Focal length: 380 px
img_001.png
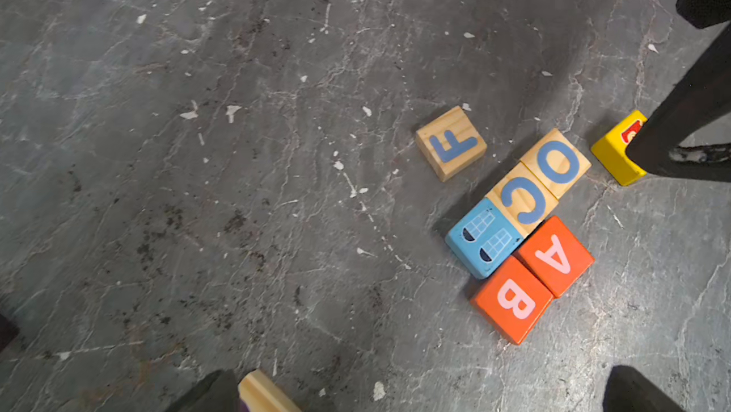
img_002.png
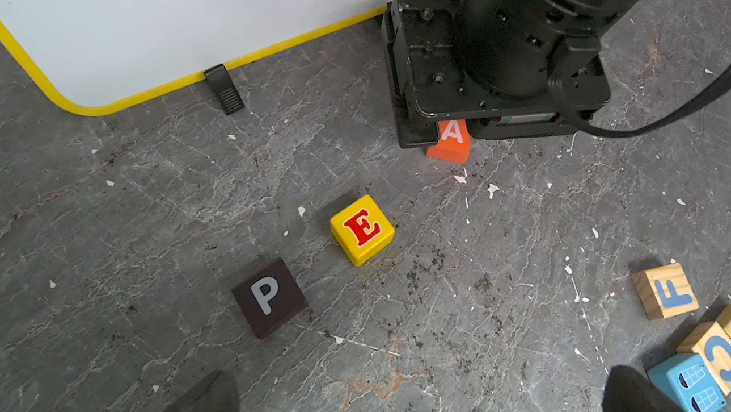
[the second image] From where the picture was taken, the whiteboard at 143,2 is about twenty-one centimetres away.
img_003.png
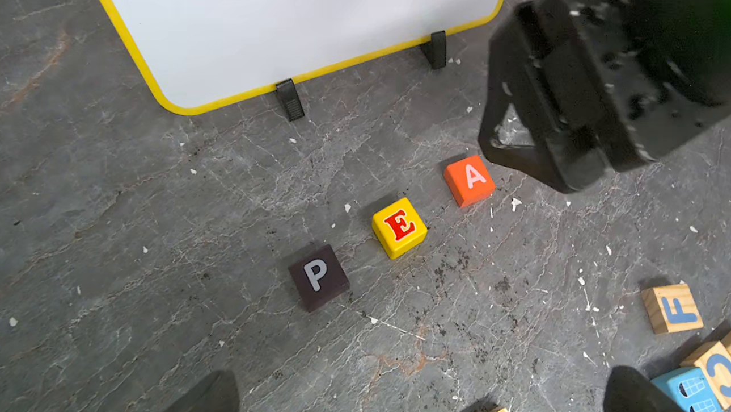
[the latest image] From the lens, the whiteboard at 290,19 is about twenty-eight centimetres away.
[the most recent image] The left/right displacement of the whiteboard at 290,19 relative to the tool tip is nine centimetres to the left.
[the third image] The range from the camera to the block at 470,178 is twenty-nine centimetres.
